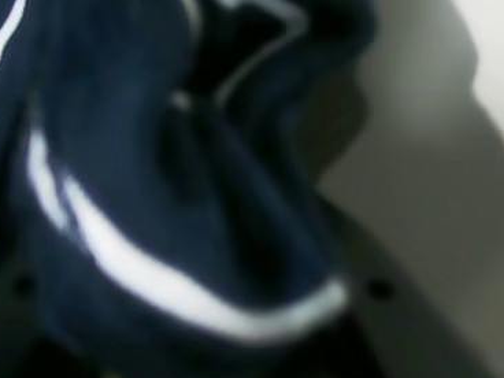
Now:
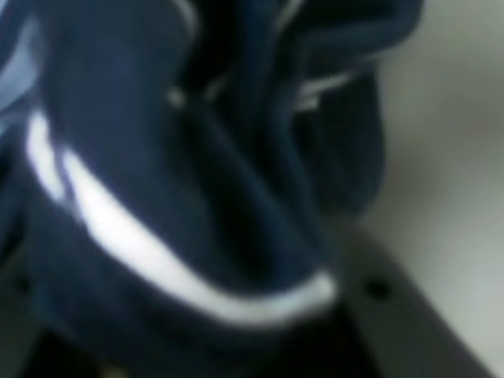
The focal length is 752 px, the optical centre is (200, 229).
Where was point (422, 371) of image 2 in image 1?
on the gripper
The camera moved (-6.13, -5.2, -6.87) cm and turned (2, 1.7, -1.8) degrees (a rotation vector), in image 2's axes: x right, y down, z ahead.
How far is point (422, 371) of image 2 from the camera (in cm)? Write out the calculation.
Same point in image 1: it moves with the camera, so can't triangulate
Estimated depth ≈ 7.1 cm
